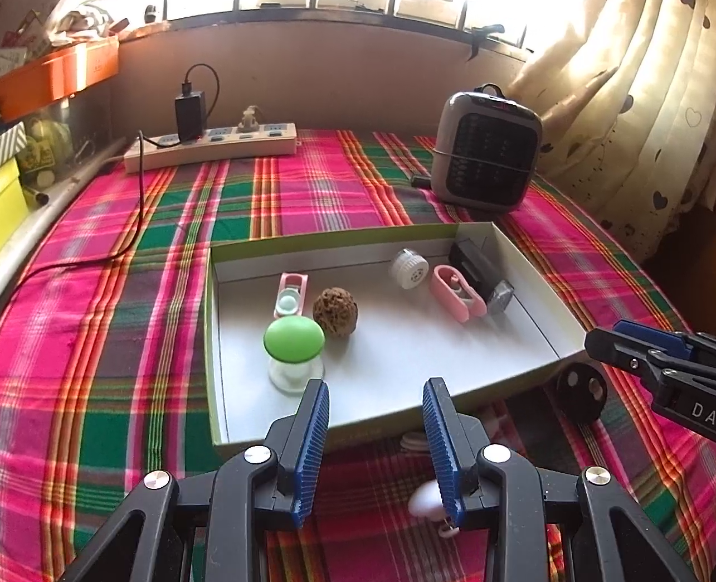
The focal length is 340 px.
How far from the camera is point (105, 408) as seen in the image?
164 millimetres

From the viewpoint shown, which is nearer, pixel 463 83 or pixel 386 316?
pixel 386 316

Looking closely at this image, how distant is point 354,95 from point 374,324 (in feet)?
1.659

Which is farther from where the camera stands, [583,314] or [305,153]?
[305,153]

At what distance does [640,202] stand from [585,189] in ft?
0.652

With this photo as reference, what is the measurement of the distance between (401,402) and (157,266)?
22.4cm

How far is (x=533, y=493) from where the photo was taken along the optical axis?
5.8 centimetres

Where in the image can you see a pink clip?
[291, 294]

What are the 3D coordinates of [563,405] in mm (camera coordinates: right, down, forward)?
(138, 77, 194)

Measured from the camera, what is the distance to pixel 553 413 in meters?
0.196

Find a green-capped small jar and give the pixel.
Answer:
[294,352]

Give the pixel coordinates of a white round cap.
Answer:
[409, 268]

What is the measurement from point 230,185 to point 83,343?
243 mm

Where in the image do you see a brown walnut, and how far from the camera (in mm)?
(337, 311), 208 mm

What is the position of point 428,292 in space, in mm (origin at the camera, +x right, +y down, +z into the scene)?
(55, 1, 264)

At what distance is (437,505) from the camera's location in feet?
0.436

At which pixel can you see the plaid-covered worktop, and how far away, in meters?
[96, 368], 0.182 meters

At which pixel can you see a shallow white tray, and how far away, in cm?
[523,287], 26.3 cm

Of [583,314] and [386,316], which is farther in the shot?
[583,314]

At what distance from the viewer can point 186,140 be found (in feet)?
1.340

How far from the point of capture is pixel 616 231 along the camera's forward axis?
758 millimetres

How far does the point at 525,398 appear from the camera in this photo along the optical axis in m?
0.204

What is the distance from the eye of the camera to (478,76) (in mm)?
549
